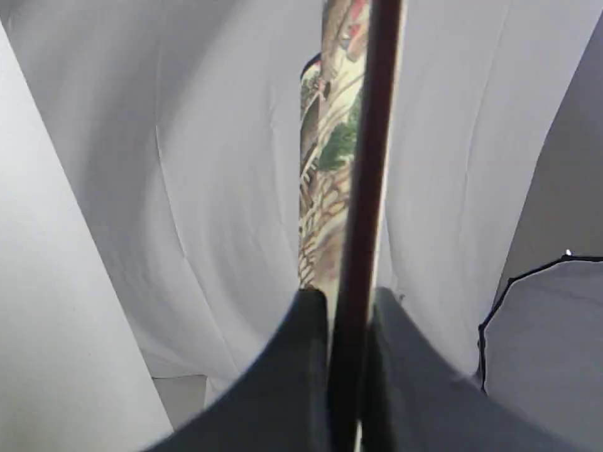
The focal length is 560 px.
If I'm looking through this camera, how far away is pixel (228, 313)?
approximately 67.6 in
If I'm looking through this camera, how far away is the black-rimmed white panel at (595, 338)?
approximately 101.4 in
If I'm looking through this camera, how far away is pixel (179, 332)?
approximately 67.8 in
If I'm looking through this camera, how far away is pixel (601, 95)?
approximately 72.3 in
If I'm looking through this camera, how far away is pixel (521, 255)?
approximately 92.9 in
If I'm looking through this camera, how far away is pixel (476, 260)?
approximately 72.7 in
